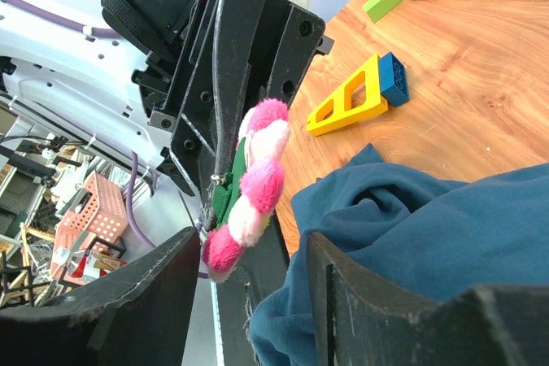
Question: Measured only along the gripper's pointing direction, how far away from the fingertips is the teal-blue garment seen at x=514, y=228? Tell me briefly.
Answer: 2.3 cm more.

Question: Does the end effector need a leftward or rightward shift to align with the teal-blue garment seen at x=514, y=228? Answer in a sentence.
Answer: The answer is right.

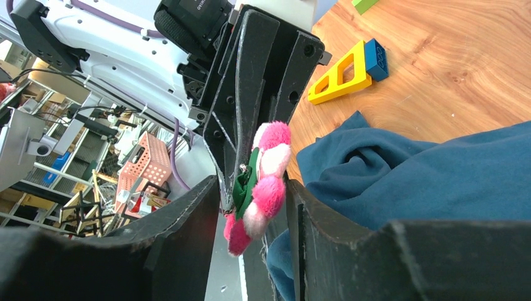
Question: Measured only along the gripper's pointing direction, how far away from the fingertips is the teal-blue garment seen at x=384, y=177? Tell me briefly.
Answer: 2.6 cm more.

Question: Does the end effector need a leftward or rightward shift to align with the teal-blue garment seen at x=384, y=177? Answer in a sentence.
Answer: The answer is right.

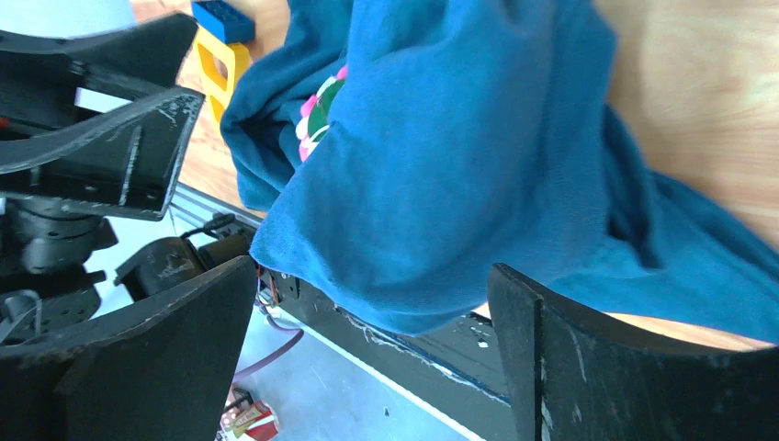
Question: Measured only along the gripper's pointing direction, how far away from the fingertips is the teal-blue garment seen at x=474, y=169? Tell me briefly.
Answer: 3.7 cm more.

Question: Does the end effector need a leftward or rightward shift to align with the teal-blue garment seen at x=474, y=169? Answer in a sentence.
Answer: The answer is right.

